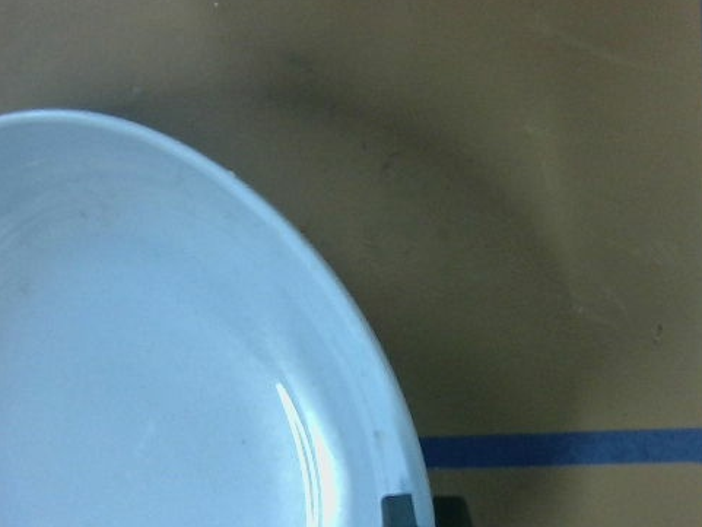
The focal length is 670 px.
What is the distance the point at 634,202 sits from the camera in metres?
0.173

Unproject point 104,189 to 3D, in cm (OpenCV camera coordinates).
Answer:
(-6.1, -1.8, 17.0)

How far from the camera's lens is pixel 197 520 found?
6.95 inches

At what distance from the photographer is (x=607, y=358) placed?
179 millimetres

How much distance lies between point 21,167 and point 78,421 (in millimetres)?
68

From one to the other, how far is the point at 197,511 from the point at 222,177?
8.7 cm

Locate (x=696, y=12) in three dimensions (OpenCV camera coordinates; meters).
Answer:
(0.085, -0.062, 0.164)

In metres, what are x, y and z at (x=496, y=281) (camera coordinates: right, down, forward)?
(0.040, 0.005, 0.183)

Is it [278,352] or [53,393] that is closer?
[278,352]

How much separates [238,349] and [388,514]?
0.175ft

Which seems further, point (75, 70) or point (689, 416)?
point (75, 70)

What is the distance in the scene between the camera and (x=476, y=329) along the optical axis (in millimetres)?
186

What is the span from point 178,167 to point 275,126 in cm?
3.6

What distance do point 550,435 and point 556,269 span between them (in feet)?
0.155

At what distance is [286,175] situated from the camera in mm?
191

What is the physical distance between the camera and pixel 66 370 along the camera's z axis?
7.18 inches

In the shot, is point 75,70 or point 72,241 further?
point 75,70

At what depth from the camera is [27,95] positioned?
0.674 ft

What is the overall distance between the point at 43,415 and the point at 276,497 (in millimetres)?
70

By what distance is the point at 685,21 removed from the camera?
165mm

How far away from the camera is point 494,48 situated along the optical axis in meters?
0.175
